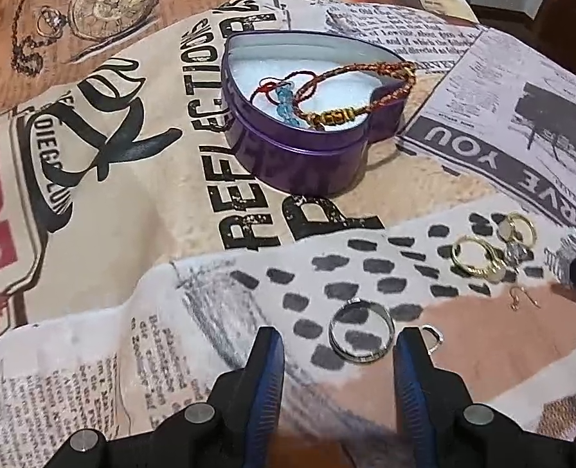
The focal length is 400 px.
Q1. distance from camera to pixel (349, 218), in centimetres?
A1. 16.8 cm.

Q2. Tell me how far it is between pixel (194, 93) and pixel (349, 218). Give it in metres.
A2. 0.115 m.

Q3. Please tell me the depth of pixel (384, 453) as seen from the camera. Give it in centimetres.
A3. 9.7 cm.

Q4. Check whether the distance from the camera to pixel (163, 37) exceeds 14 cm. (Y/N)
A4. Y.

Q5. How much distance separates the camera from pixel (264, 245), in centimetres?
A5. 15.0 cm.

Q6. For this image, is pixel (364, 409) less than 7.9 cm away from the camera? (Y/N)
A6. N.

